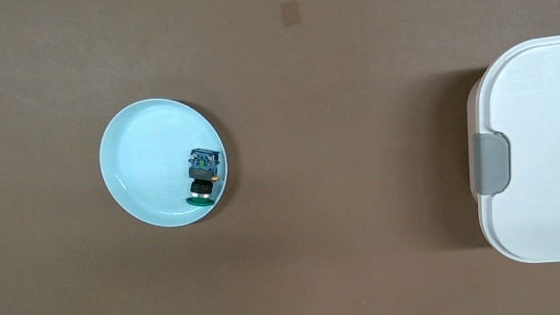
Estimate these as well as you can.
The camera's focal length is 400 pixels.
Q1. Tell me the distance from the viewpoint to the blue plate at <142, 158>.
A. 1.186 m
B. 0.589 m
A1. B.

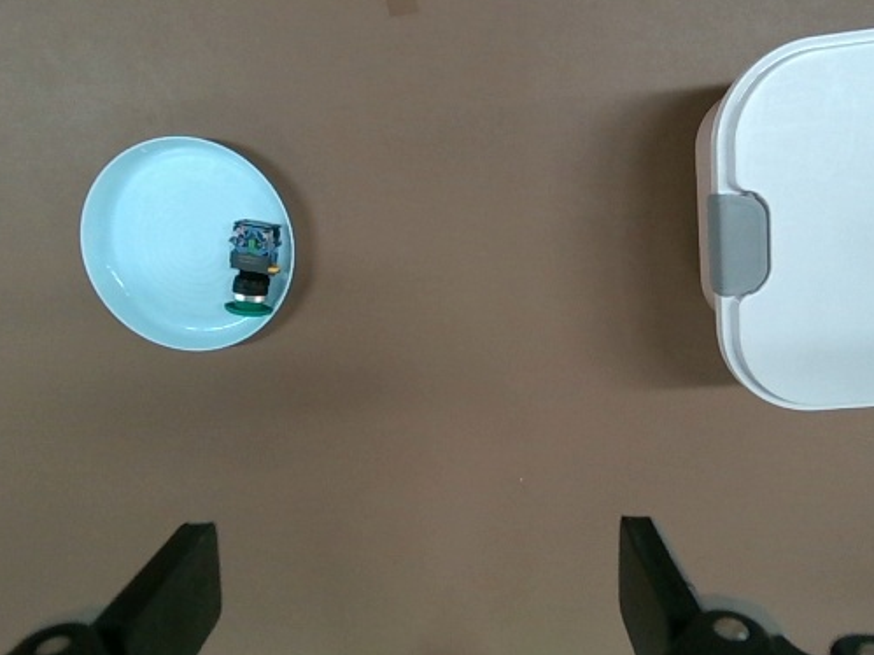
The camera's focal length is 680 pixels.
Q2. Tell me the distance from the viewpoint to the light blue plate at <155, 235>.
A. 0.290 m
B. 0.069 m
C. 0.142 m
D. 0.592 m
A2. D.

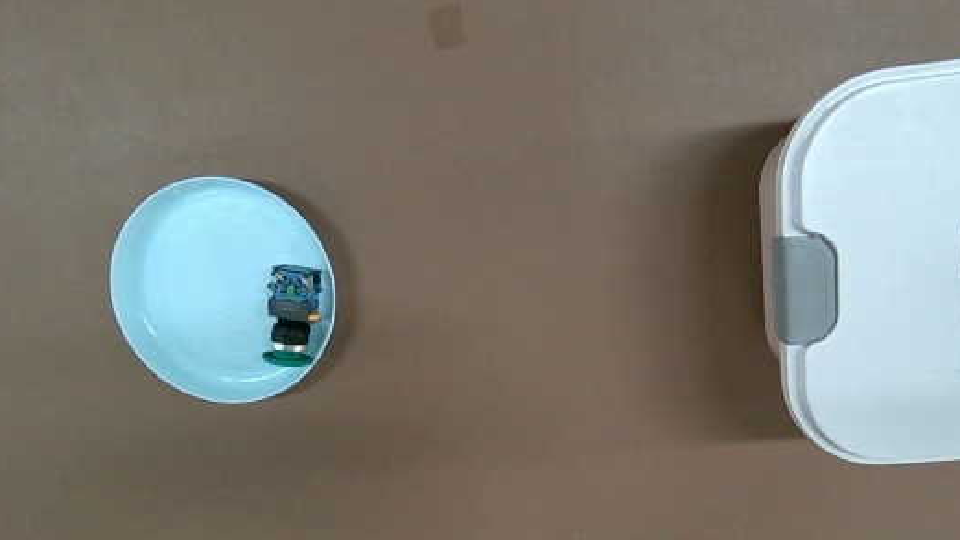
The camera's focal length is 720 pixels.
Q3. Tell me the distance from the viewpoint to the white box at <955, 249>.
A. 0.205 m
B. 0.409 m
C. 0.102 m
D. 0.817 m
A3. B.

